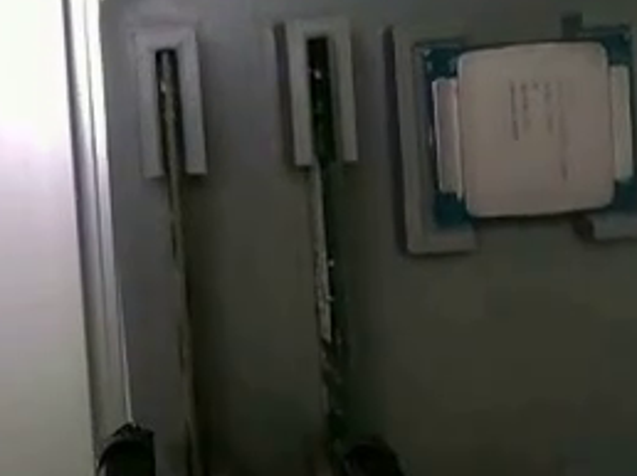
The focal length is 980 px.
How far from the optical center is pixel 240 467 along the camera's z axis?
260 mm

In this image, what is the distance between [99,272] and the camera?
260 mm

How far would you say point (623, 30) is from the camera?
254 millimetres

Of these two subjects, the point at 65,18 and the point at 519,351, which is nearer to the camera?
the point at 65,18

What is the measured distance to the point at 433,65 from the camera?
0.247m

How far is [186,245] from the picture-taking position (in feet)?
0.819

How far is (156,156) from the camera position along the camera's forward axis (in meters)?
0.229

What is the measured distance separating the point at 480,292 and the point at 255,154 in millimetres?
70

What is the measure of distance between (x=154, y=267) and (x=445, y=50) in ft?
0.299

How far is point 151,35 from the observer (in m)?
0.223

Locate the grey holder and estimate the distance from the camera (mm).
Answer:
(527, 383), 273 mm

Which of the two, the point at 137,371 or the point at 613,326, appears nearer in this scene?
the point at 137,371

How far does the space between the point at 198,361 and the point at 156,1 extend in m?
0.094

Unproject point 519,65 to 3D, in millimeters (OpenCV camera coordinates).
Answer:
(48, -43, 247)

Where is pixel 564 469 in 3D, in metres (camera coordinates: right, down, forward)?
(0.064, 0.061, 0.278)

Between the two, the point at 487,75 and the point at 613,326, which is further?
the point at 613,326

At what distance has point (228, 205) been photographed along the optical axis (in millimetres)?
251

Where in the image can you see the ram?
[324, 282]

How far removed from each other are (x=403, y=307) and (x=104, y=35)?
0.105 metres
